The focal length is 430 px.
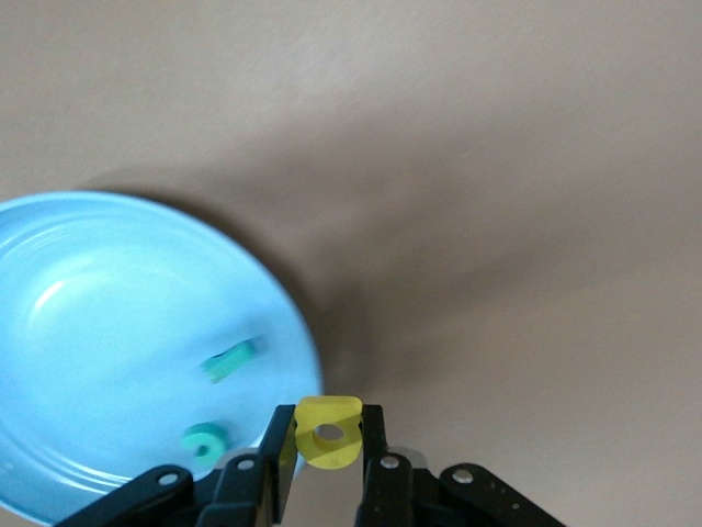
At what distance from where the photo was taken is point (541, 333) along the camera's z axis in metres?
0.231

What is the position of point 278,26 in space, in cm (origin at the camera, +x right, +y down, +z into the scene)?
(-3.2, -10.2, 17.8)

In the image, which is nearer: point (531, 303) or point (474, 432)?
point (531, 303)

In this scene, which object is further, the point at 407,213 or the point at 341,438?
the point at 407,213

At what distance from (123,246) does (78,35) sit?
0.296 feet

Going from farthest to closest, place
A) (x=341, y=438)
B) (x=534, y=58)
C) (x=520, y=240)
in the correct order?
(x=520, y=240) → (x=534, y=58) → (x=341, y=438)

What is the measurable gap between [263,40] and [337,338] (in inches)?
5.74

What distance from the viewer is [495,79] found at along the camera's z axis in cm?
18.8

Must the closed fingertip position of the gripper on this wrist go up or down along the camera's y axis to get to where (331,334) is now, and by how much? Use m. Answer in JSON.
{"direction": "up", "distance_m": 0.027}

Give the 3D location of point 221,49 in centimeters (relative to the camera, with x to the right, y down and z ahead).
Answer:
(-5.7, -9.3, 18.0)

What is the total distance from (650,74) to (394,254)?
0.464 ft

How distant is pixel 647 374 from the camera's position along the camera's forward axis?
24.3 centimetres

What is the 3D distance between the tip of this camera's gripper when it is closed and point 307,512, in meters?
0.138

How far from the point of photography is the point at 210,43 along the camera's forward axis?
179 millimetres

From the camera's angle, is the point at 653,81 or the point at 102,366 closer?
the point at 653,81

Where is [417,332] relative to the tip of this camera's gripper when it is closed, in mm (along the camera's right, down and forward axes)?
(44, -28, 64)

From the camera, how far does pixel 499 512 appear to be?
0.313ft

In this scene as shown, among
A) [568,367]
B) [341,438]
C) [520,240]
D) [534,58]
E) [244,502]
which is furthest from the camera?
[568,367]

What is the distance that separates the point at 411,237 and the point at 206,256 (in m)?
0.099

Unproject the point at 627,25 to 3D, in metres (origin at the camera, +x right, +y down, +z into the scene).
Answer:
(0.119, -0.106, 0.184)

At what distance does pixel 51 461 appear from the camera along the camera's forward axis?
9.23 inches

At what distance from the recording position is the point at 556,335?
0.232 metres

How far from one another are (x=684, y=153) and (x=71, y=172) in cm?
29.0

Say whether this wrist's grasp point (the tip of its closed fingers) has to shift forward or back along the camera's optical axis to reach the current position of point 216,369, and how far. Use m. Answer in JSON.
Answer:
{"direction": "forward", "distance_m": 0.050}

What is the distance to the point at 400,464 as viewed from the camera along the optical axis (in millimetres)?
116

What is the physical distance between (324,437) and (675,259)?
20.1 cm

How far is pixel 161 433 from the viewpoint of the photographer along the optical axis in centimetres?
23.6
